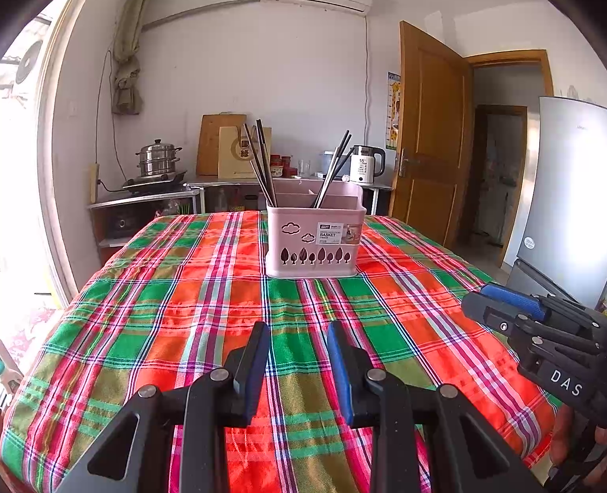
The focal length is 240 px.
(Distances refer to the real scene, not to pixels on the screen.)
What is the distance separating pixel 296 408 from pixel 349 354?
127mm

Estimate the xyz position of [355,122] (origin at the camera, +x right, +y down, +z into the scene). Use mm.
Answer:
(398, -954, 1664)

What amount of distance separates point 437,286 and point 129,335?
1.517ft

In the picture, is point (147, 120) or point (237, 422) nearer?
point (237, 422)

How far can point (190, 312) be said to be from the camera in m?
0.272

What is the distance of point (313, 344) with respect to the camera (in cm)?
24.5

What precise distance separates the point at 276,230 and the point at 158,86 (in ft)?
5.818

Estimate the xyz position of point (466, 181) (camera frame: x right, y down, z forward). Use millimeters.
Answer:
(1359, -567, 1654)

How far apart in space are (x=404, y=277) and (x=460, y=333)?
150mm

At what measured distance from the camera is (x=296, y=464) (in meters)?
0.121

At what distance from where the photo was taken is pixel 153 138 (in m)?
1.384

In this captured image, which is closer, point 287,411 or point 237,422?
point 237,422

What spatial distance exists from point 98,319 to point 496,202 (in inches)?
169.62

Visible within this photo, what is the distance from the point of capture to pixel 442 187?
5.151 ft

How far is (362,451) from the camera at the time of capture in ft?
0.431

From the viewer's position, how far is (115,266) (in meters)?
0.354

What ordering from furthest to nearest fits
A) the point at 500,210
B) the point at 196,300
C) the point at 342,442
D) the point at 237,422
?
the point at 500,210 → the point at 196,300 → the point at 342,442 → the point at 237,422

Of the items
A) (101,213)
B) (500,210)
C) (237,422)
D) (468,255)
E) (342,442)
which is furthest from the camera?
(500,210)

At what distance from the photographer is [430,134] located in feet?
4.498

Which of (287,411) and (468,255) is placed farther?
(468,255)

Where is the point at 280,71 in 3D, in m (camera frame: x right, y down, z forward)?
(-0.161, -1.267, 1.421)

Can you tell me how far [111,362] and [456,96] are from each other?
2.193m

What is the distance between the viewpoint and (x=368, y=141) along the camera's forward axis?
174.3 centimetres
